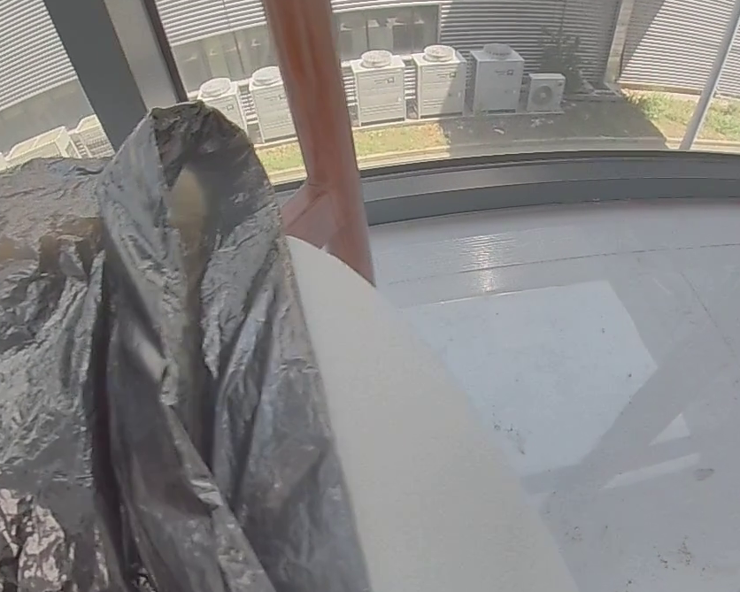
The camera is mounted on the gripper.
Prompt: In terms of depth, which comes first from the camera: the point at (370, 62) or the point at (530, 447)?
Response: It looks like the point at (530, 447) is nearer.

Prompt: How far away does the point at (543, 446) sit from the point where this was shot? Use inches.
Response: Close to 20.8 inches.

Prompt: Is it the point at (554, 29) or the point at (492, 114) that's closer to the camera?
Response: The point at (554, 29) is the nearer one.

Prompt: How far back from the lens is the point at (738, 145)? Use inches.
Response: Depth: 32.7 inches.

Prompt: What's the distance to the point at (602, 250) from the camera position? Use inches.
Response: Maybe 29.1 inches.

